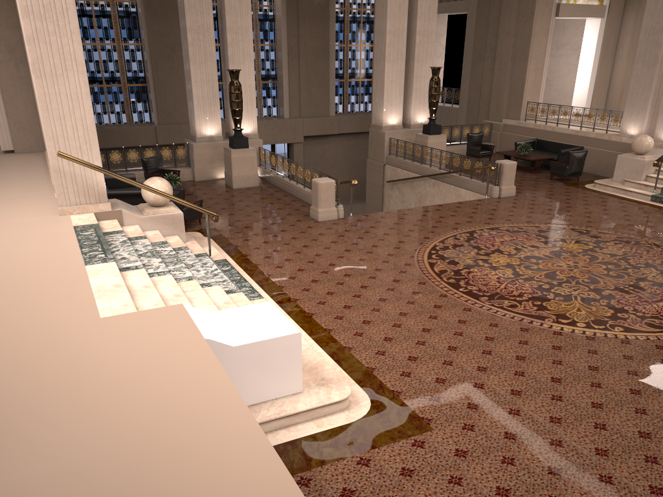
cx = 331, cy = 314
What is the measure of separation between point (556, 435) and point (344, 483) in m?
2.09

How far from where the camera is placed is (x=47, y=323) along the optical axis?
522 centimetres

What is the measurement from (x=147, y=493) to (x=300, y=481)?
1734 millimetres

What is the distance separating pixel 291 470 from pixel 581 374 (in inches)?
137

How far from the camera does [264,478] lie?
334 centimetres

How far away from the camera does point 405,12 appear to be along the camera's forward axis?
16.5 meters

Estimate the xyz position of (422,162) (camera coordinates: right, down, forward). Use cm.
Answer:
(258, -432, 1621)

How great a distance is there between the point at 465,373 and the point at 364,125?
20.0 m

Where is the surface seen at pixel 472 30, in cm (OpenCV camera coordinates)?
(501, -1004, 2020)

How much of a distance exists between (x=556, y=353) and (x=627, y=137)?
11463mm

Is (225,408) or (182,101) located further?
(182,101)

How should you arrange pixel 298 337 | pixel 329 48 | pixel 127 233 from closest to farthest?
pixel 298 337 → pixel 127 233 → pixel 329 48

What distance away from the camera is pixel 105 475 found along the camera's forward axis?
11.0 feet

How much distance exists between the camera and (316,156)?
80.5 feet

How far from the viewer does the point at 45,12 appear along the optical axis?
7.55 m

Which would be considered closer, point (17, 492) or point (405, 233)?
point (17, 492)

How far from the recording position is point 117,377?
4.36 meters

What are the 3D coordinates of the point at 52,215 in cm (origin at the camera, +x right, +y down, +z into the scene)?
(-418, -147, 856)

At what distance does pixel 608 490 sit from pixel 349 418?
90.5 inches

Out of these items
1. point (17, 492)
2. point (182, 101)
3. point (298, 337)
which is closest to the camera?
point (17, 492)

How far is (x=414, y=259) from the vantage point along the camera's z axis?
973 centimetres

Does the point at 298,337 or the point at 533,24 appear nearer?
the point at 298,337

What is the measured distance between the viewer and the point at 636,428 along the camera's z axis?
539cm
